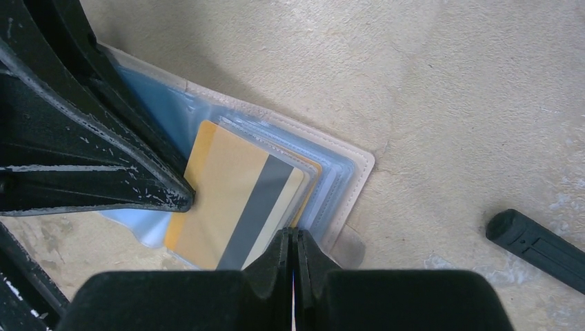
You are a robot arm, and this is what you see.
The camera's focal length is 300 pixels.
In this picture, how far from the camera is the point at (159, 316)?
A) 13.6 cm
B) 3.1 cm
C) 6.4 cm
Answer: B)
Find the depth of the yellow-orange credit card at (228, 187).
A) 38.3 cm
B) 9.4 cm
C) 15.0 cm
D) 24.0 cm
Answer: C)
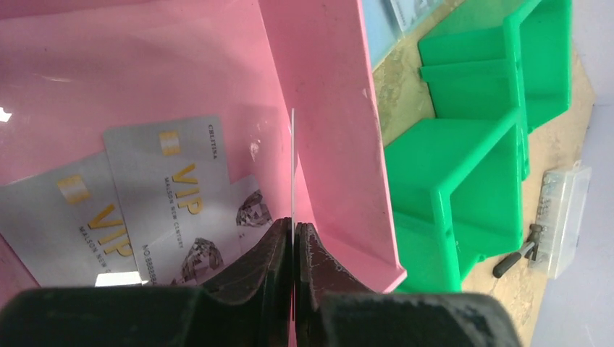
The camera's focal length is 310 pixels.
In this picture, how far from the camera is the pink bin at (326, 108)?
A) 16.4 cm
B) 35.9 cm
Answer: A)
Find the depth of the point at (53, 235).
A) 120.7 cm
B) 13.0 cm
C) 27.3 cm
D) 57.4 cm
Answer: B)
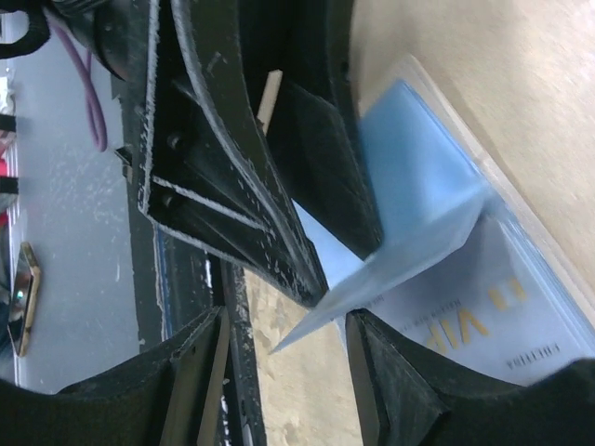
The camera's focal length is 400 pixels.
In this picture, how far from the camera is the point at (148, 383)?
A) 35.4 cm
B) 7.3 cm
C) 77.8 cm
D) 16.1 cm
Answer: B)
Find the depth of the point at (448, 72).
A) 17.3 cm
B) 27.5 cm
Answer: A)
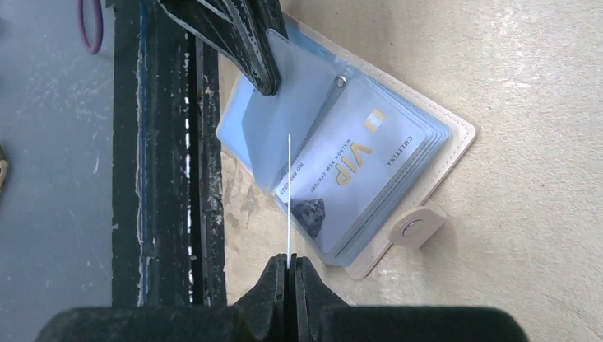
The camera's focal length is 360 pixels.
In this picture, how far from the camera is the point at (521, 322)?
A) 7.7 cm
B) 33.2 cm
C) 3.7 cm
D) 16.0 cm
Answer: D)
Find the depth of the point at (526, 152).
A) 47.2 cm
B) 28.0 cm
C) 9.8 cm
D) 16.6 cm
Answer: D)
